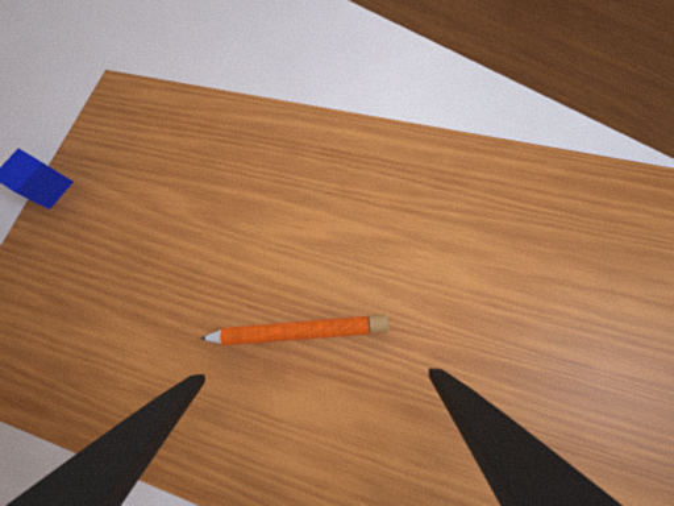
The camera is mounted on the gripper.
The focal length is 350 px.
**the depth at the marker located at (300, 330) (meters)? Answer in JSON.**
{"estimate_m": 0.251}

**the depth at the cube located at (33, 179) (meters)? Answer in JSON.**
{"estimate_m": 0.299}

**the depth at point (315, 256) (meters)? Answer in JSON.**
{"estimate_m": 0.281}

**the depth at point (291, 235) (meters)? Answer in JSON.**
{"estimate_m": 0.289}

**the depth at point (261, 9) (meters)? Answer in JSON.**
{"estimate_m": 0.377}

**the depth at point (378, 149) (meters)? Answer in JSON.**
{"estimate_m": 0.306}

